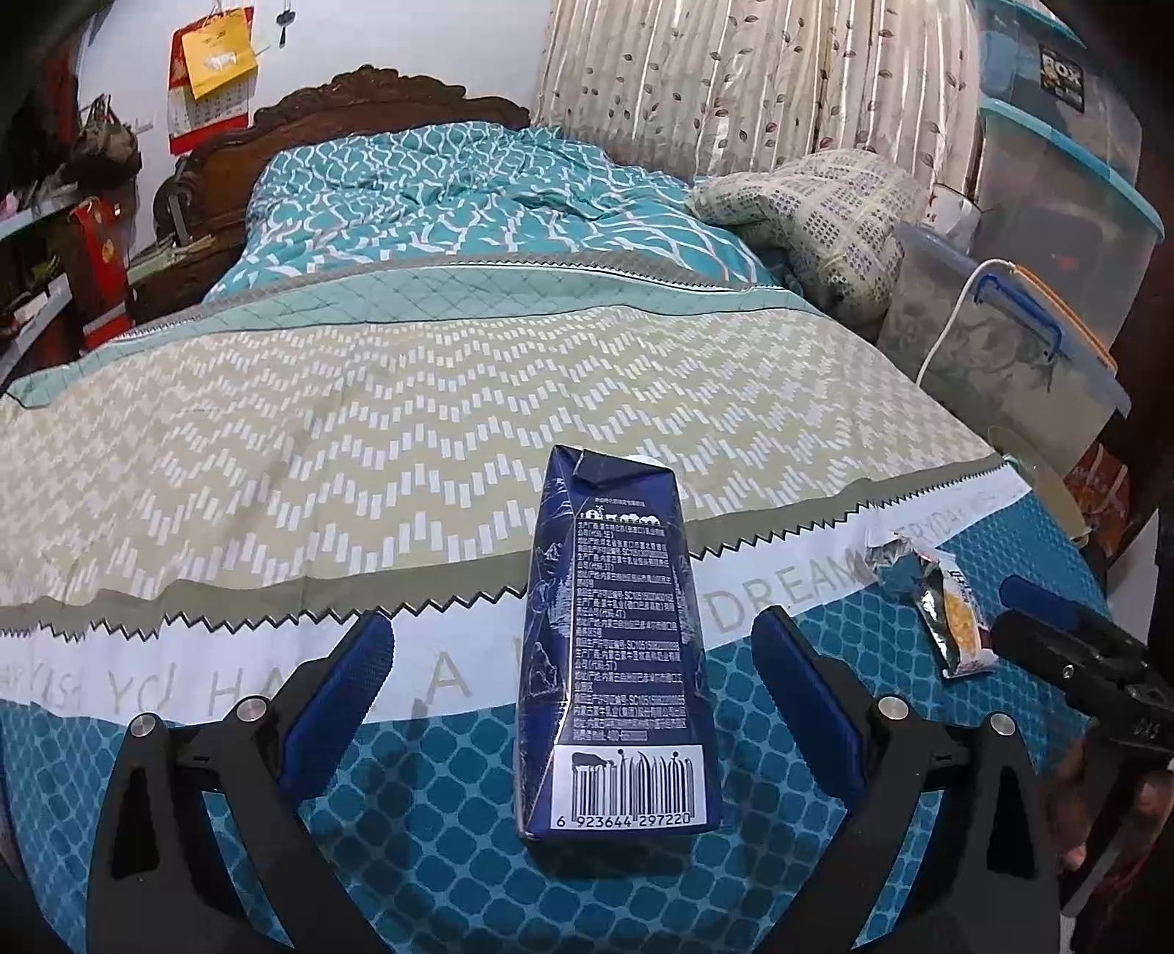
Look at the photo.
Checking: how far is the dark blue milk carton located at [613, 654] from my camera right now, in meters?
0.100 m
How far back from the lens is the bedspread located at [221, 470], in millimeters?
187 mm
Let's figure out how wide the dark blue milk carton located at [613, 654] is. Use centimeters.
4.6 cm
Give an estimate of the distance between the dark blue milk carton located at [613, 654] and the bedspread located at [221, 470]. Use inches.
8.8 in
